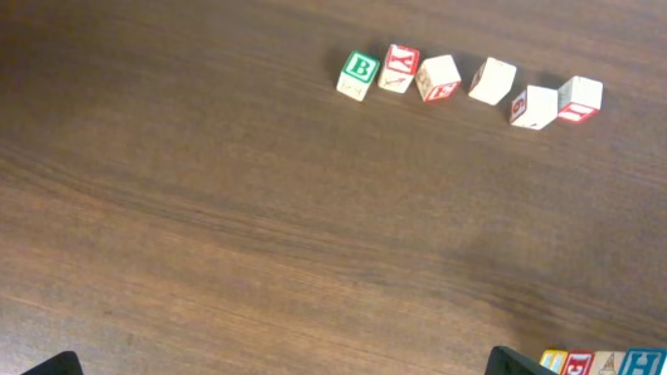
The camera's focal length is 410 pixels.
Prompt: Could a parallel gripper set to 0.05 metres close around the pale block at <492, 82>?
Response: Yes

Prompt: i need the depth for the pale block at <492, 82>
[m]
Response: 0.405 metres

